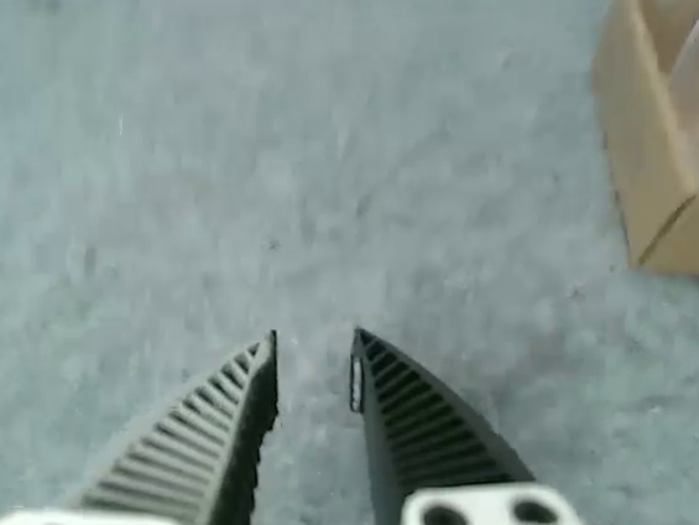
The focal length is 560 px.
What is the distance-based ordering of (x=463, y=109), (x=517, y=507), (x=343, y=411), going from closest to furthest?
(x=517, y=507)
(x=343, y=411)
(x=463, y=109)

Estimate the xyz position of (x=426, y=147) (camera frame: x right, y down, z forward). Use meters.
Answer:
(0.037, -0.055, 0.268)

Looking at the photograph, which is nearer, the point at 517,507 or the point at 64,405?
the point at 517,507

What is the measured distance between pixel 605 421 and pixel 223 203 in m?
0.178

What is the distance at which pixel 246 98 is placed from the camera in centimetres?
29.3

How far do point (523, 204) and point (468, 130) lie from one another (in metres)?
0.050

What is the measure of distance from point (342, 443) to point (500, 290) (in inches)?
3.45

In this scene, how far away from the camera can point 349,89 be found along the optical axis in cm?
29.4

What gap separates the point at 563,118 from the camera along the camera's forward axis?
0.278 meters

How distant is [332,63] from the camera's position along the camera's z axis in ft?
1.006

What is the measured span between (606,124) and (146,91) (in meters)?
0.238

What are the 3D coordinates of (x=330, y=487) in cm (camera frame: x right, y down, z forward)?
(-0.6, 7.5, 18.8)

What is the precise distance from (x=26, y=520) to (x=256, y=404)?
0.044 m

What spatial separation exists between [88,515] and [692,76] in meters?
0.318

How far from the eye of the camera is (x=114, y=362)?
21.7 centimetres

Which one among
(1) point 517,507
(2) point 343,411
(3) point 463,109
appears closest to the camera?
(1) point 517,507

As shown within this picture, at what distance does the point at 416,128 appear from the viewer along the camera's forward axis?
276 mm

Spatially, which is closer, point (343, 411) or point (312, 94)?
point (343, 411)

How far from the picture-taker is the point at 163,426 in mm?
94

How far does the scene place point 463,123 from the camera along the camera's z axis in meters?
0.277

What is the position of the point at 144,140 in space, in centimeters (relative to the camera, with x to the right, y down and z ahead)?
(-10.3, -6.1, 27.8)

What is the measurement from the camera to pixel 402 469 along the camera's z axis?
0.093 meters

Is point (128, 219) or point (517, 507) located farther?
point (128, 219)
